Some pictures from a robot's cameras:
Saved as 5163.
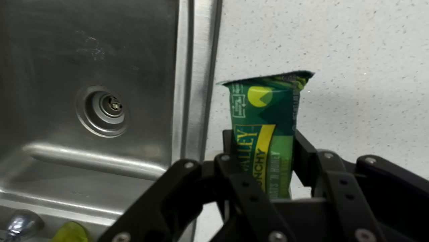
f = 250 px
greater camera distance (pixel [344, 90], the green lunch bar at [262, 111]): Pixel [344, 90]
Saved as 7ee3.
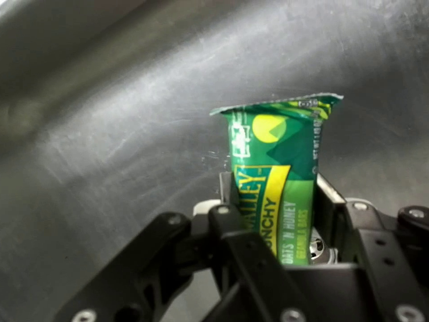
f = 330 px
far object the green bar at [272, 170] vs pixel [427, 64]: Pixel [427, 64]
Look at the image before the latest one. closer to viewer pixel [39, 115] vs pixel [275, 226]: Pixel [275, 226]
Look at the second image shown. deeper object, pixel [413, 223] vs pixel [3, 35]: Pixel [3, 35]
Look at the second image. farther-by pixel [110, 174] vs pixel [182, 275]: 0.189 m
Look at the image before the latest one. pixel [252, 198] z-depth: 0.091 m
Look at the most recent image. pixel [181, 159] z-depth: 0.291 m
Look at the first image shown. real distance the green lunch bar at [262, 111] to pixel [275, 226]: 0.076 m
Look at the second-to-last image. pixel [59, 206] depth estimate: 0.470 m
